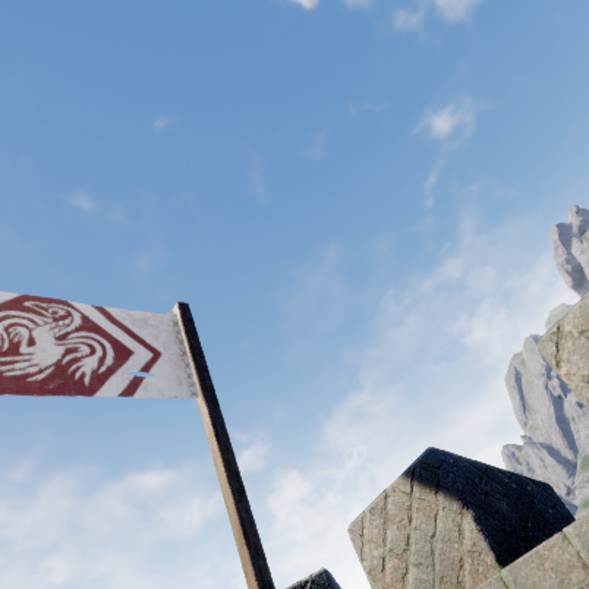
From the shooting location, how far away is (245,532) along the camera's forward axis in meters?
4.58

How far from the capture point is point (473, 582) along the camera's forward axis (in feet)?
9.77

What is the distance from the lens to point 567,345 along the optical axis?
2.67 metres

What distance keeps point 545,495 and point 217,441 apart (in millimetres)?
3387

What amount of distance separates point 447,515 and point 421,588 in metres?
0.66

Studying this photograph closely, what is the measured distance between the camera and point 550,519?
338 centimetres

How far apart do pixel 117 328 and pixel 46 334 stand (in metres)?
0.77

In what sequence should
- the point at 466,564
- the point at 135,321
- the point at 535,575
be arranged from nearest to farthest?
1. the point at 535,575
2. the point at 466,564
3. the point at 135,321

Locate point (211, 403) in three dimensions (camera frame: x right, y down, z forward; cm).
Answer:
(-94, 132, 565)

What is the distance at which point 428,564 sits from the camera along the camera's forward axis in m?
3.32

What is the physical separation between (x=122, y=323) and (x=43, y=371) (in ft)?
3.89

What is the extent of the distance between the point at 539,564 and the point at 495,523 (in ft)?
2.46

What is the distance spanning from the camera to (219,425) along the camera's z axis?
5.45 metres

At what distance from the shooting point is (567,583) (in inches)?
87.6

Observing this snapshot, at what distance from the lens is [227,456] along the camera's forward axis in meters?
5.18

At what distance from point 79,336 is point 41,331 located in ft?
1.18

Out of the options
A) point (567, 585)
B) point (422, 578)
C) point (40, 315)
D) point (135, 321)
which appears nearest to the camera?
point (567, 585)

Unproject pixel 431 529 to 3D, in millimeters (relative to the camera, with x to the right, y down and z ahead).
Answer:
(1049, 1802, 3338)

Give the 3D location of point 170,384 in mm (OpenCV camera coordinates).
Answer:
(-1407, 1093, 5702)

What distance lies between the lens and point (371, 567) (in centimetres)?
380

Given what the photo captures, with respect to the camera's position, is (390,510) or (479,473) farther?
(390,510)

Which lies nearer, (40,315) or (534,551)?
(534,551)

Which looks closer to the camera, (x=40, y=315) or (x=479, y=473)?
(x=479, y=473)
